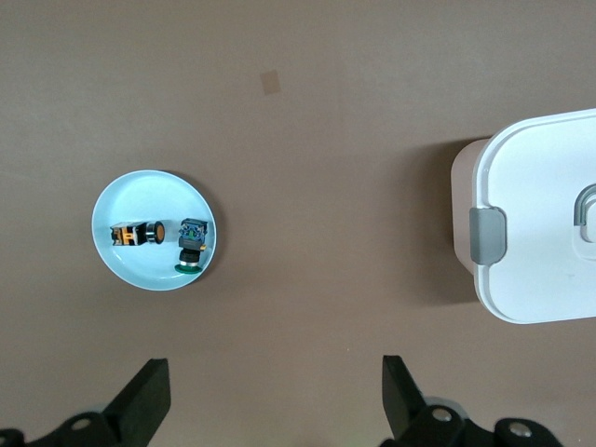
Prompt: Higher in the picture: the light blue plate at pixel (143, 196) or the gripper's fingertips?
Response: The light blue plate at pixel (143, 196).

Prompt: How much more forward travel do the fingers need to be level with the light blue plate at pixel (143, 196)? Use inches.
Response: 14.9 in.

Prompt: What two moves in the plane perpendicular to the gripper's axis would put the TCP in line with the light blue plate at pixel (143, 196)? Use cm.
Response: Left 22.4 cm, up 7.6 cm.

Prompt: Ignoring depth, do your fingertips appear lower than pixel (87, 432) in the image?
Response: No.

